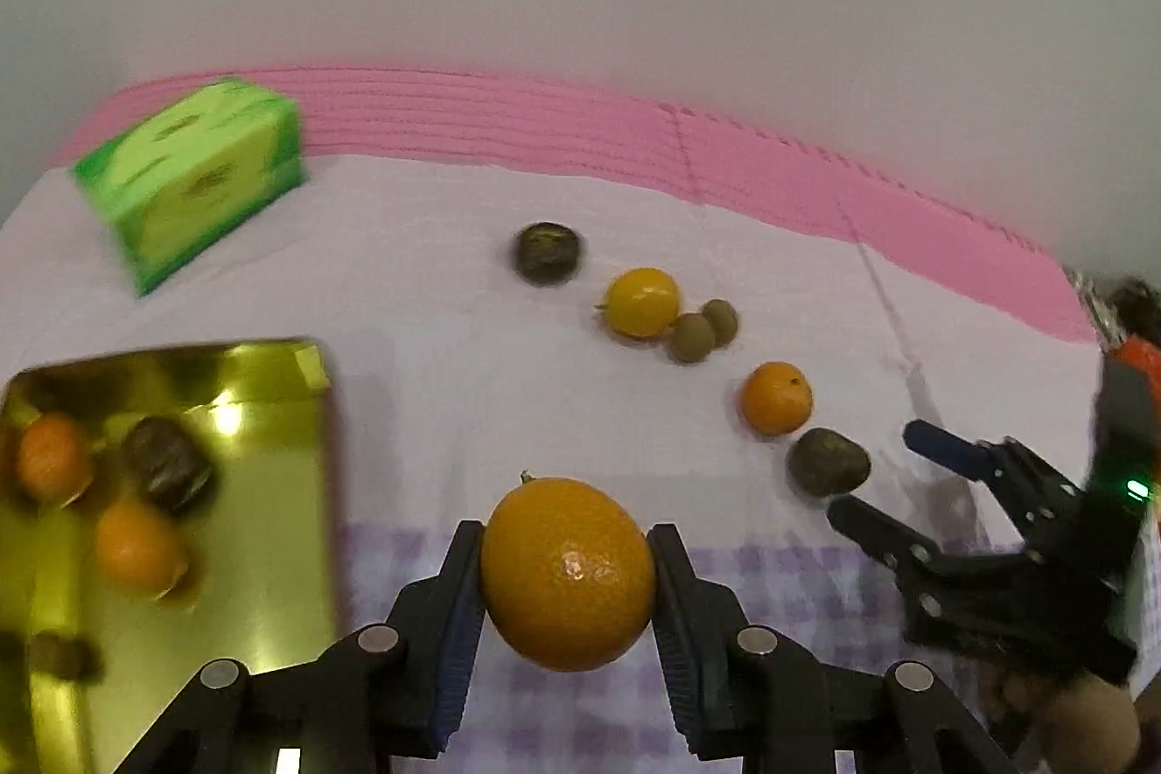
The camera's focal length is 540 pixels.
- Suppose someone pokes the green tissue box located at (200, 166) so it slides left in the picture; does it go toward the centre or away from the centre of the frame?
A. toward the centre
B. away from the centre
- B. away from the centre
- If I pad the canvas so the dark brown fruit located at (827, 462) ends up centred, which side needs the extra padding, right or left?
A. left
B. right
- B. right
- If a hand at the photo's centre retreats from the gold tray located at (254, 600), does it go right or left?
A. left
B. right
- B. right
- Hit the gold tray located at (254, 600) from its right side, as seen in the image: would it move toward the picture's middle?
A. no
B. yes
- A. no
